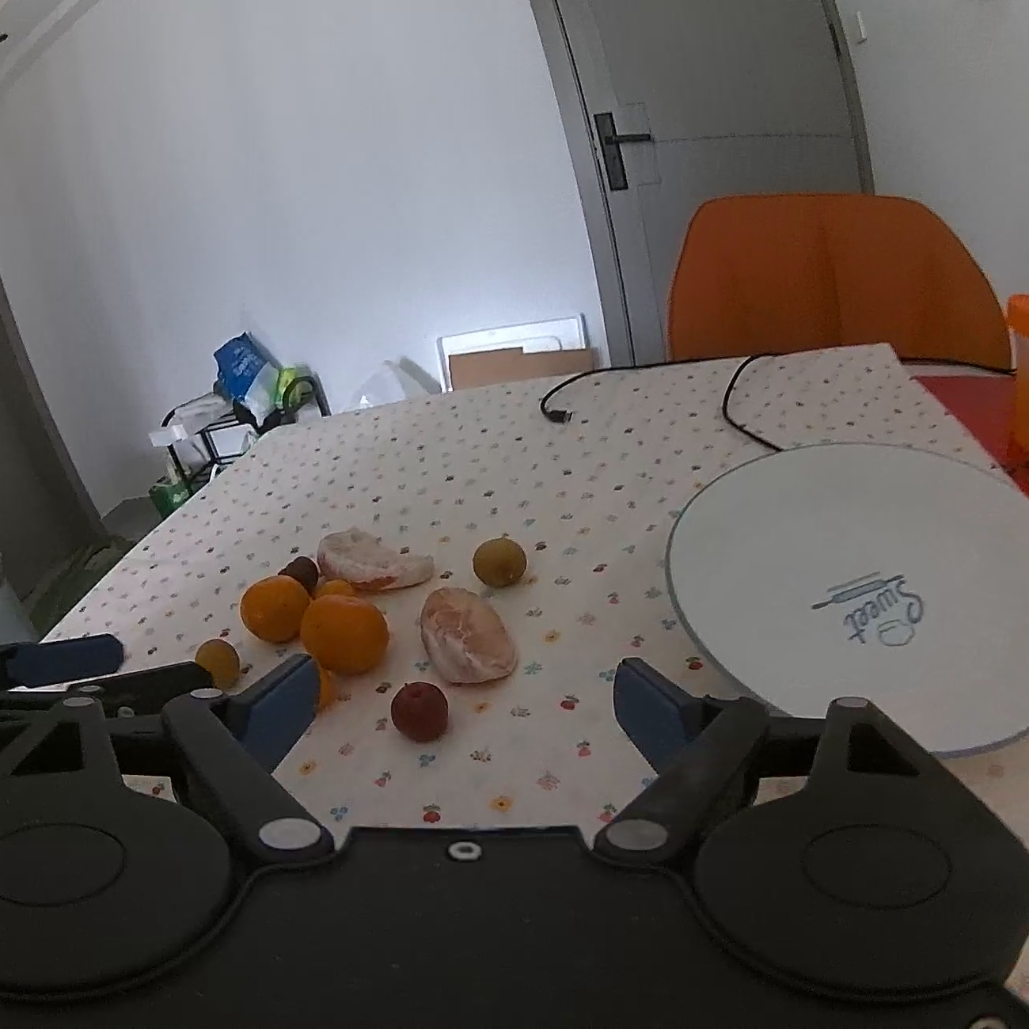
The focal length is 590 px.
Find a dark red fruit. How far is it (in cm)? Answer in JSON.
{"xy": [419, 709], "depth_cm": 23.1}
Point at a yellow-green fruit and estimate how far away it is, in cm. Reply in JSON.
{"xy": [498, 562], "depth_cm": 30.8}
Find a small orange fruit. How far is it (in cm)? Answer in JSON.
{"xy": [274, 605], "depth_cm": 30.6}
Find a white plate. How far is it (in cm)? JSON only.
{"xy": [898, 576], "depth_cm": 23.0}
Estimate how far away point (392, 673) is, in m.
0.277
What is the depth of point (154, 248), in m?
1.844
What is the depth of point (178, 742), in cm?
7.4
